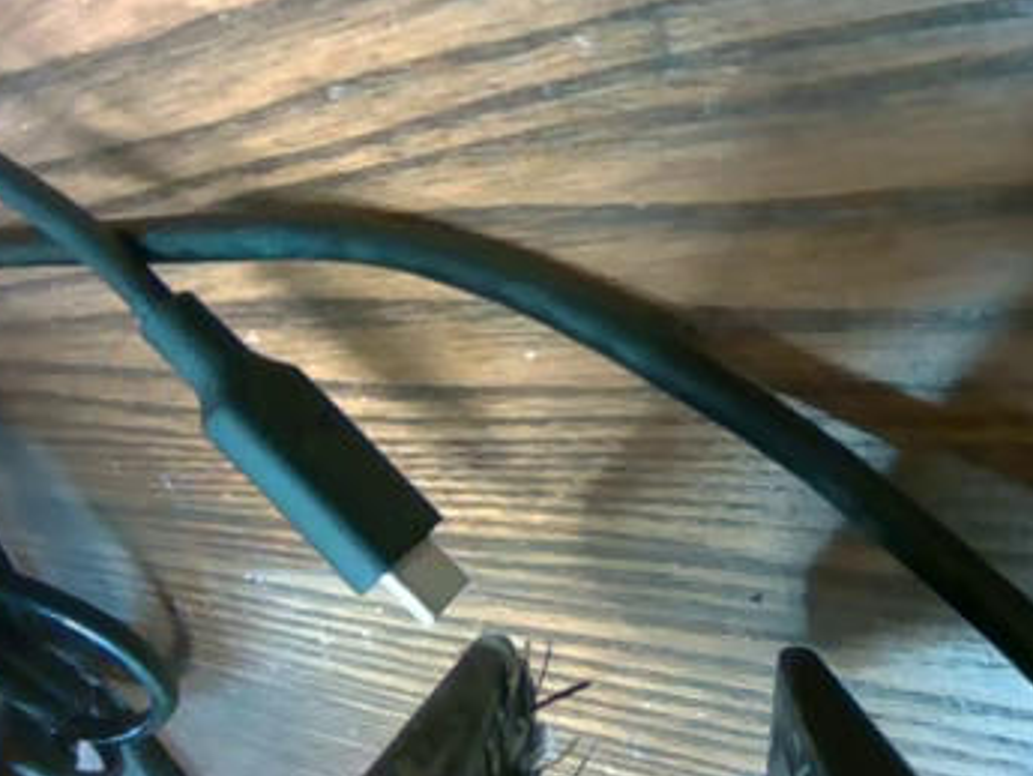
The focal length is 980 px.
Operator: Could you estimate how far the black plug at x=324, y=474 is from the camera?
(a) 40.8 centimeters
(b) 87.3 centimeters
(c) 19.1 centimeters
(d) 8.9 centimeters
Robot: d
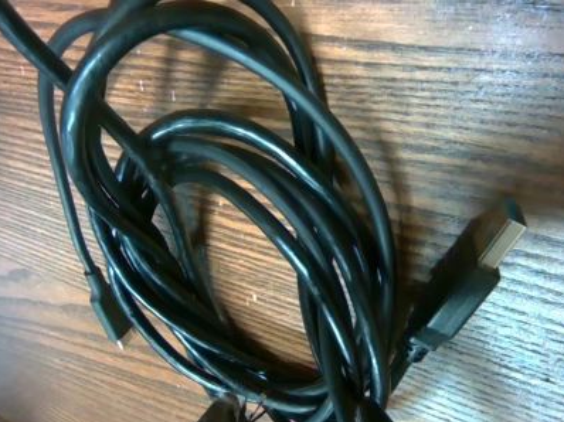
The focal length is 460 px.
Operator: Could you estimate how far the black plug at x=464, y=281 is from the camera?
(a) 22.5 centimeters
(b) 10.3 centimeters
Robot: b
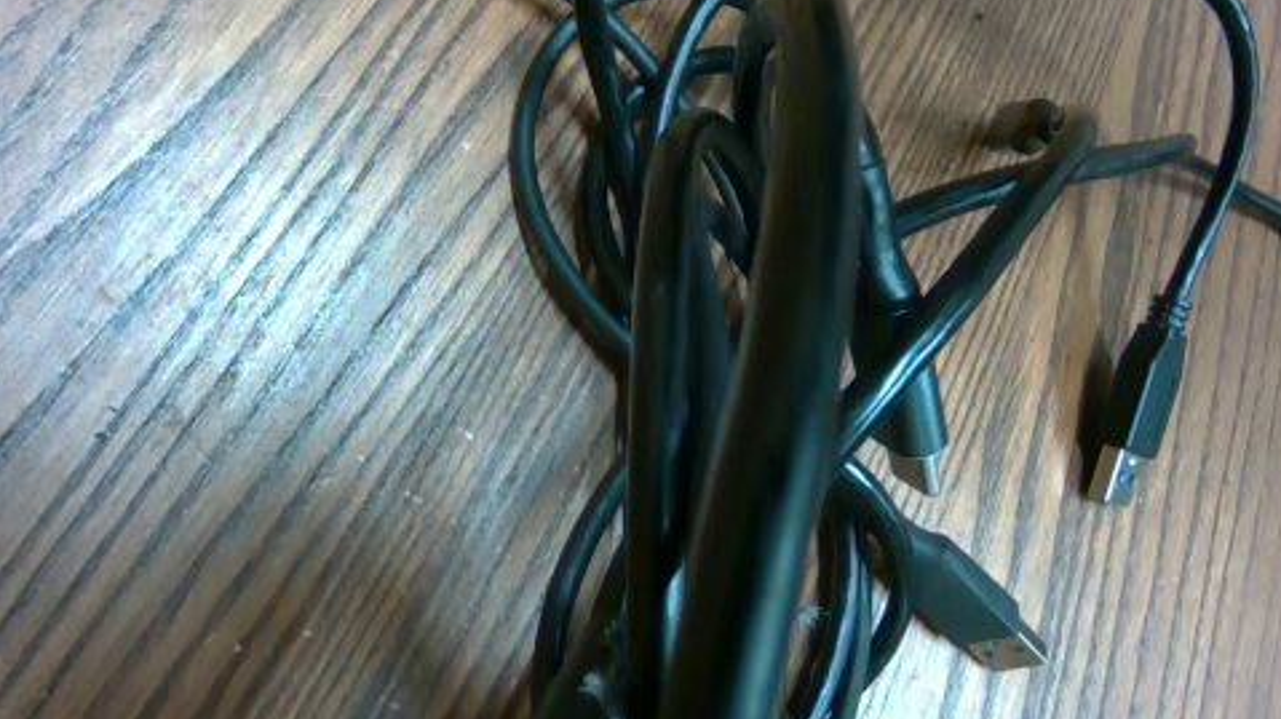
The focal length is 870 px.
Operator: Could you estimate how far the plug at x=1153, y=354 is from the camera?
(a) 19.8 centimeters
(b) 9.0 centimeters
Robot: a
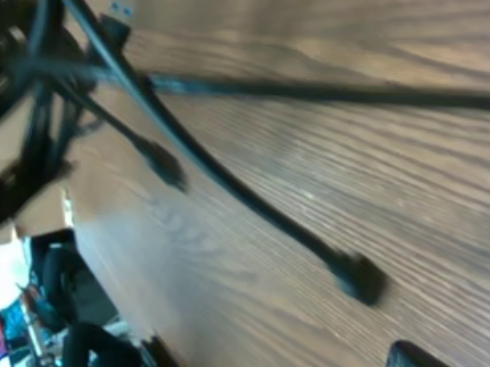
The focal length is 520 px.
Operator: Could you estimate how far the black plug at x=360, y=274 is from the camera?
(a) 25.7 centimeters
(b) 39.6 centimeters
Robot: a
